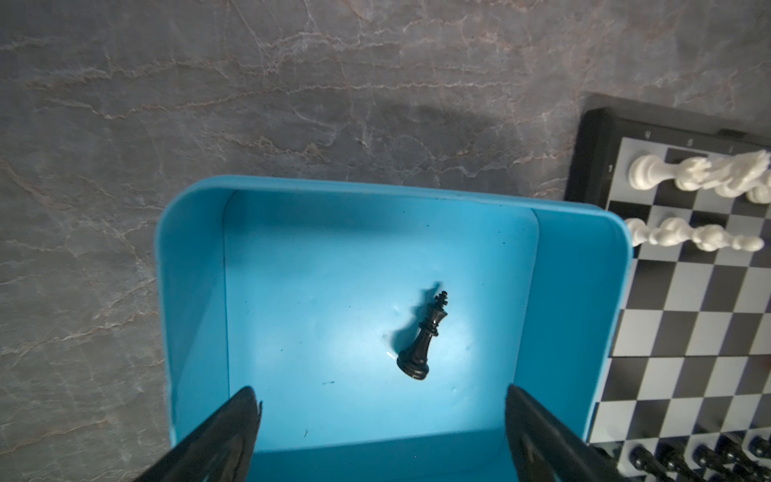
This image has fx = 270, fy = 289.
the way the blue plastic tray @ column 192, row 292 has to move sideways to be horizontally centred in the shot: right.
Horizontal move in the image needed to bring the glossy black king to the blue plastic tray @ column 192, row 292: left.
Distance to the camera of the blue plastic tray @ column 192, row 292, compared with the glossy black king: closer.
